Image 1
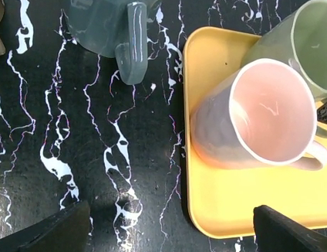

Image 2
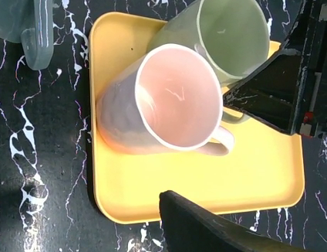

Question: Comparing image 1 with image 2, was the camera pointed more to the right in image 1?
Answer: No.

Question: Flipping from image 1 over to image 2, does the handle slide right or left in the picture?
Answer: Left.

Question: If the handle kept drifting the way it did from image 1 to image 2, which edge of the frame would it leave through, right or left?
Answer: Left.

